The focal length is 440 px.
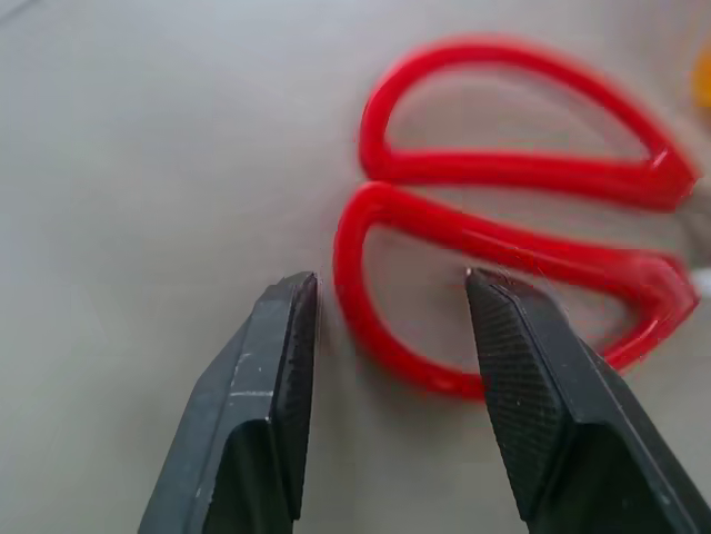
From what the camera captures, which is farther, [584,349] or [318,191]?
[318,191]

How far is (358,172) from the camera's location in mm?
109

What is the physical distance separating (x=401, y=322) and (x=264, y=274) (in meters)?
0.034

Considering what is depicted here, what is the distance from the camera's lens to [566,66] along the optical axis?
0.382 ft

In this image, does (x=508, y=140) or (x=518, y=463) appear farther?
(x=508, y=140)

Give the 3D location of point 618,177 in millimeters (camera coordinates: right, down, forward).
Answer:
(65, -23, 108)

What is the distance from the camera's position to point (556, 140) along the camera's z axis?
11.5cm

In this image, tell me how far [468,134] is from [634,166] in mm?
43

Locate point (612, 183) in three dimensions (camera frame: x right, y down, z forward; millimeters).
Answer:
(64, -21, 108)

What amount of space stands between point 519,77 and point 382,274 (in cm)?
6.7

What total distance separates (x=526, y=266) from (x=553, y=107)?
1.76 inches

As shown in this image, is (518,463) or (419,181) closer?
(518,463)

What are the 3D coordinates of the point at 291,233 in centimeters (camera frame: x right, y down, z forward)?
(-1.5, -0.9, 10.5)

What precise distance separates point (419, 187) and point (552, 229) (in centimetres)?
3.4

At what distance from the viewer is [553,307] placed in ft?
0.242

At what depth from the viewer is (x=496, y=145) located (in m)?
0.113

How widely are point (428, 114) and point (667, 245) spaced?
68 millimetres

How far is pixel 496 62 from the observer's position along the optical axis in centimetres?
11.7

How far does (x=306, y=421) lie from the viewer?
7.7 centimetres

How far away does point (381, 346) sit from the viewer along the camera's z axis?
94mm

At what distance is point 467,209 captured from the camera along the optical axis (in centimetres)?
10.8
